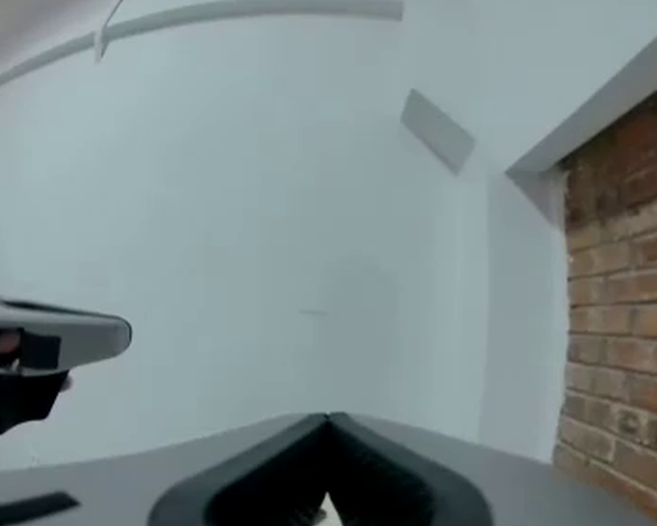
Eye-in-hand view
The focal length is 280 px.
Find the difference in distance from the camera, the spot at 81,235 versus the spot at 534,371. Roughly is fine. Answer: Around 22 centimetres, I think.
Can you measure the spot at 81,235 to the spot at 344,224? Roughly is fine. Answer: Best guess: 84 centimetres.
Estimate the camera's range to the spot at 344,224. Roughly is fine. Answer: The spot at 344,224 sits about 73 centimetres away.
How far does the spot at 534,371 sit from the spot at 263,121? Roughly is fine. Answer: Approximately 96 centimetres.
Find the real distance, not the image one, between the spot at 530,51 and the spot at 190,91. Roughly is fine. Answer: Around 96 centimetres.
